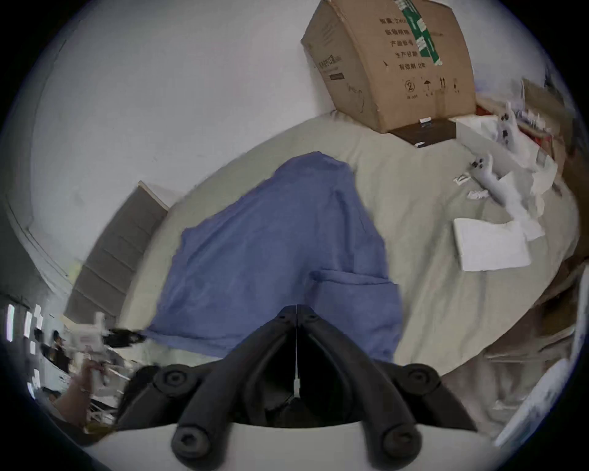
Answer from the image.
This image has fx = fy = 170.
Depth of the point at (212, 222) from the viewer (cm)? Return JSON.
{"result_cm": 52.6}

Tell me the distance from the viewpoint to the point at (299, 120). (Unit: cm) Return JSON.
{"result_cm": 92.8}

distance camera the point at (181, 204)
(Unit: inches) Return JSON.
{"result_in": 41.6}

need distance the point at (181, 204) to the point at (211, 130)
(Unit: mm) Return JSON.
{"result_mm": 547}

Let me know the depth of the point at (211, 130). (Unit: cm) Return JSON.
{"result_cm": 90.0}

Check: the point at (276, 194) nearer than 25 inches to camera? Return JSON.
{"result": true}

